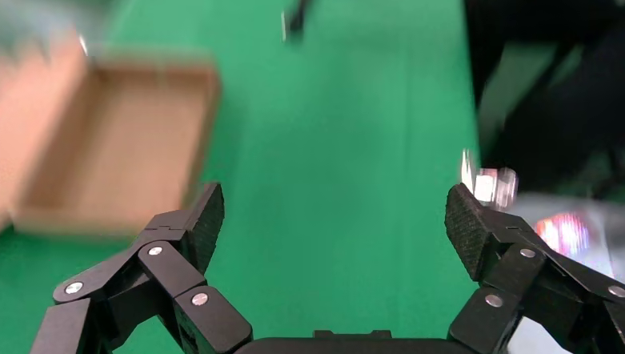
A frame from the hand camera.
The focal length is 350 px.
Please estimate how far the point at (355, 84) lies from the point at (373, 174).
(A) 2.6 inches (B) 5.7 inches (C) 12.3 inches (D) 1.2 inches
B
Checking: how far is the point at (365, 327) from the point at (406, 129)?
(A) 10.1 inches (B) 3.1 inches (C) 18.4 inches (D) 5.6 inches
A
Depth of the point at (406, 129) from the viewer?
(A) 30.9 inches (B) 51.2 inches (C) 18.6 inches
C
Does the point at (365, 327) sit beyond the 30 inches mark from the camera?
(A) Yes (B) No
B
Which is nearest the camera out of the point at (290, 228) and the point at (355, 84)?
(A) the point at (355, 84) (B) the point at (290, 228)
B
